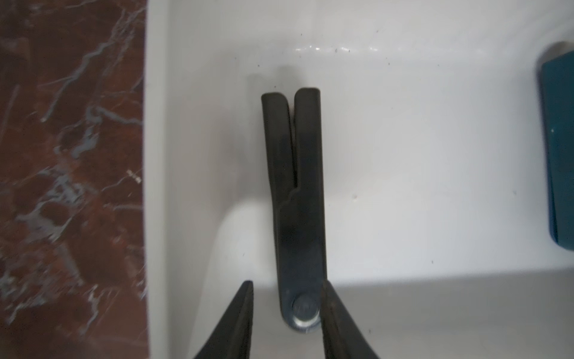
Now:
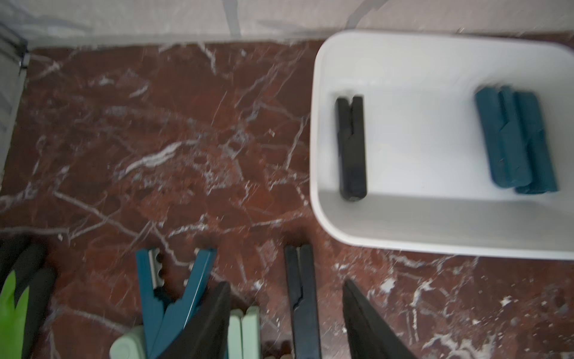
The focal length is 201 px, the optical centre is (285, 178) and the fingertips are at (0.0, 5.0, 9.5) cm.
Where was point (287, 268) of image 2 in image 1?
out of view
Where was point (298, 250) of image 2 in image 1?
out of view
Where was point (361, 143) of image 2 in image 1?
[314, 203]
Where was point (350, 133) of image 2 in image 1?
[291, 189]
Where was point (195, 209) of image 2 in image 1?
out of view
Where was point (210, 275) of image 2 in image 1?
out of view
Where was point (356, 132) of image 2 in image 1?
[301, 185]
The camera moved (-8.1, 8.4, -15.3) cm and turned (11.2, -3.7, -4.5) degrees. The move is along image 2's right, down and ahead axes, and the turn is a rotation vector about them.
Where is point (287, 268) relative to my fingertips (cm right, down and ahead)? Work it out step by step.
Same point in image 1: out of view, so can't triangulate
Estimated depth ≈ 24.9 cm
Right of the camera ≈ 0.2 cm
Down from the camera ≈ 10.4 cm
From the fingertips = (right, down, depth) − fingertips = (0.2, 10.4, 24.9) − (0.0, 5.0, 9.5) = (0.2, 5.4, 15.4) cm
Between the fingers? no
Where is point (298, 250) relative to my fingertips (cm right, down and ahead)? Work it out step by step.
Same point in image 1: out of view, so can't triangulate
Estimated depth ≈ 26.6 cm
Right of the camera ≈ 1.6 cm
Down from the camera ≈ 8.9 cm
From the fingertips = (right, down, depth) − fingertips = (1.6, 8.9, 26.6) − (0.0, 5.0, 9.5) = (1.6, 3.9, 17.1) cm
Between the fingers? no
